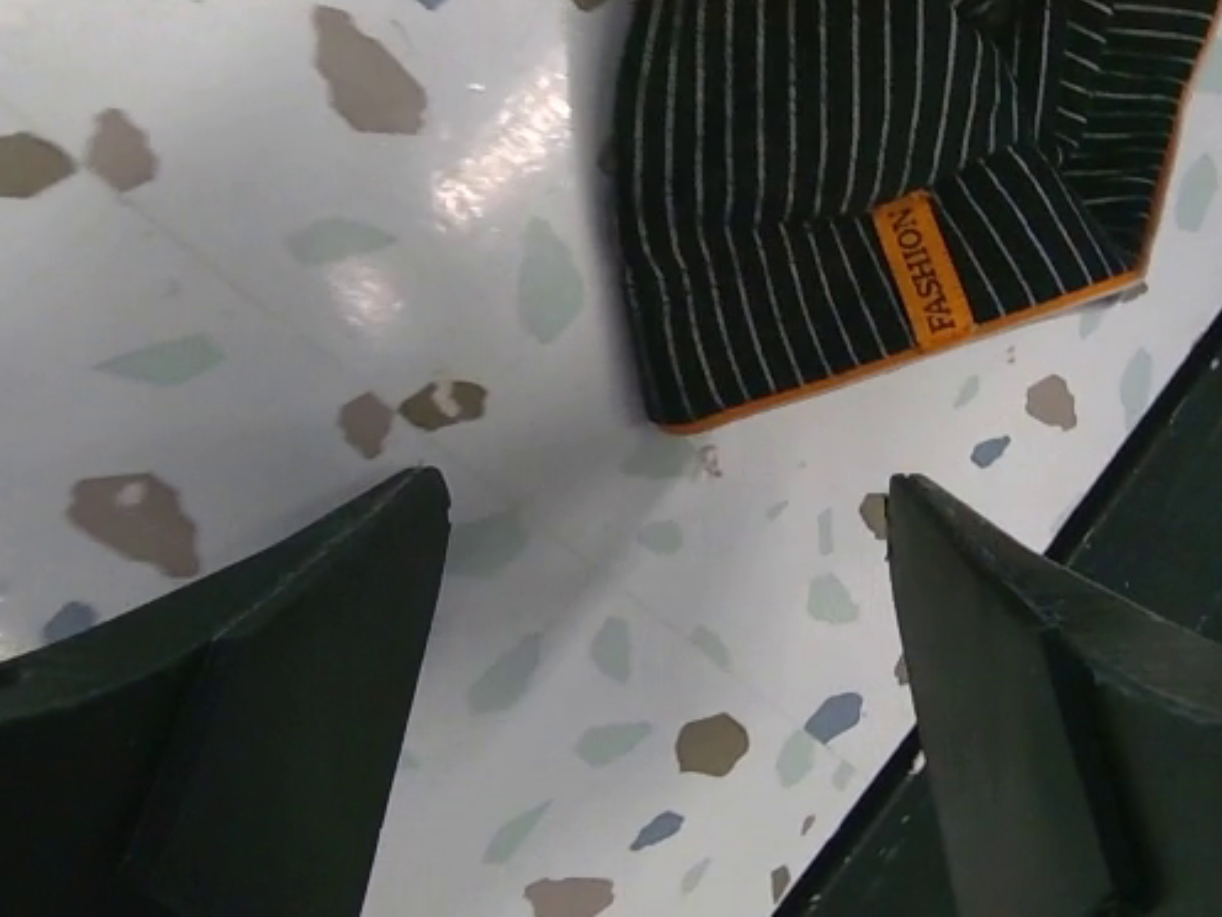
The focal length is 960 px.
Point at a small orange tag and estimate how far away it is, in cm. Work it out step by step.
Location: (917, 257)
Edges: (897, 199), (950, 343)
Span in the image = sqrt((950 - 897)^2 + (343 - 199)^2) = 153 px
Real span ≈ 2.6 cm
Distance = focal length * real span / span in the image = 960 * 2.6 / 153 = 16.3 cm
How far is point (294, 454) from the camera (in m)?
0.146
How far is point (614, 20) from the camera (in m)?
0.156
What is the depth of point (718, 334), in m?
0.164
